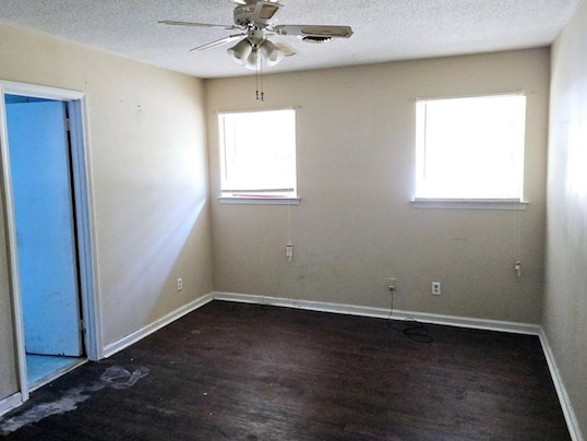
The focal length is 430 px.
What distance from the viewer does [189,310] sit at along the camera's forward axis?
4.58 meters

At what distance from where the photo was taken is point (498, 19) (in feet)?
8.99

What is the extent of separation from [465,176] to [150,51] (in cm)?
289

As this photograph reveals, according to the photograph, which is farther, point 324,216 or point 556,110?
point 324,216

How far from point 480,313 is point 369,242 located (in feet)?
3.90

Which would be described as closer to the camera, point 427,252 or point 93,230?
point 93,230

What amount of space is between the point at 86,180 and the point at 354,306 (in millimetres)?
2715

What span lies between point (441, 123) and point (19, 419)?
387 cm

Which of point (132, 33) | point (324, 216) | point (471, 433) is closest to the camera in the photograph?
point (471, 433)

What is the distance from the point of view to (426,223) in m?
4.03

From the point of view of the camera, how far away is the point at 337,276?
444 cm

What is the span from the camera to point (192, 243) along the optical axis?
15.2ft

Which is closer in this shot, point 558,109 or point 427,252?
point 558,109

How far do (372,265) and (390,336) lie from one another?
2.44 ft

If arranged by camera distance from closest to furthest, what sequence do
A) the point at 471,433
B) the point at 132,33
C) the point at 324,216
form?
the point at 471,433
the point at 132,33
the point at 324,216

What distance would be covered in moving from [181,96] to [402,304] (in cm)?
302

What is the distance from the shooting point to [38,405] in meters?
2.87

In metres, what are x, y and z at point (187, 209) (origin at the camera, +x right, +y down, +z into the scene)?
(-1.11, -0.12, 4.53)

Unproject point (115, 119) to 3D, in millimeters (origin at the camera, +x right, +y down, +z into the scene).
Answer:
(-1470, -833, 3566)

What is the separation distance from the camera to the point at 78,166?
3.30 metres

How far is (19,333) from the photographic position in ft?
9.39

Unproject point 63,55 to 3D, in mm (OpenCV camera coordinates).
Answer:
(-1653, -1191, 3105)

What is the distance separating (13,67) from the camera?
9.09ft
